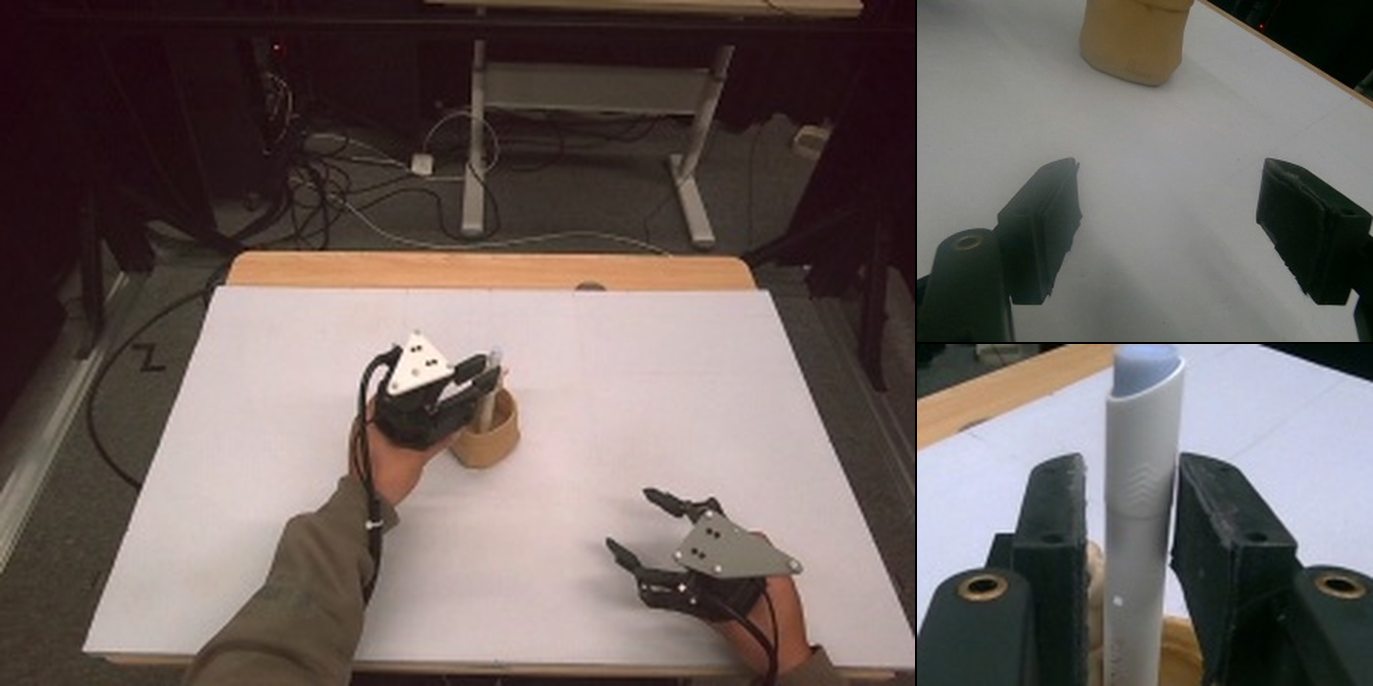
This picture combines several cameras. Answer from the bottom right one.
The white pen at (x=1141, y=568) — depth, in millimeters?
110
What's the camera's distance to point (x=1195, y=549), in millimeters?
98
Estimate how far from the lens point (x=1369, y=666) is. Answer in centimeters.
6.4
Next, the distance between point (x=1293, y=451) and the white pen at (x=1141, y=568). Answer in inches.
11.8
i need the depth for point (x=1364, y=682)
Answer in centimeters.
6.2
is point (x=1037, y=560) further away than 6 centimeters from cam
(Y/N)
Y
